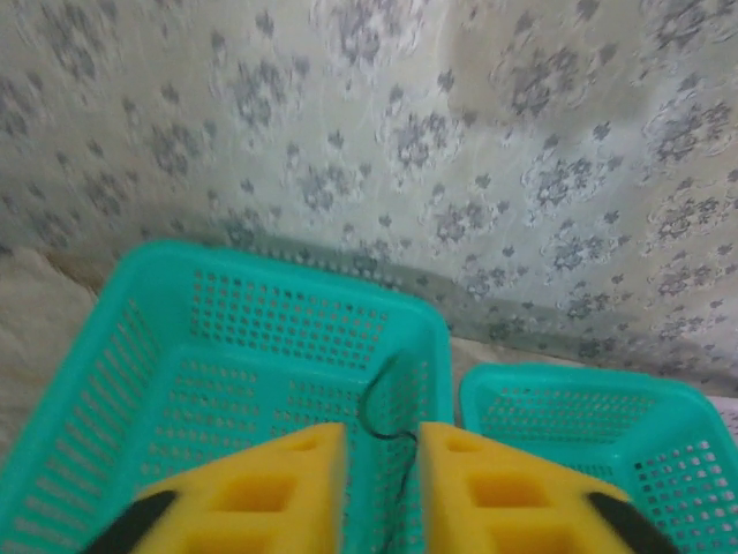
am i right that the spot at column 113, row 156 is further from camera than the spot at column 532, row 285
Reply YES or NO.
NO
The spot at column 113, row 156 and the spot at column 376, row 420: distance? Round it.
31cm
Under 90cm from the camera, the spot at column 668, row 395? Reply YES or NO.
YES
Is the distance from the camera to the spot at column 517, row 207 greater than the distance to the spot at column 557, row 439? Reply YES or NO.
NO
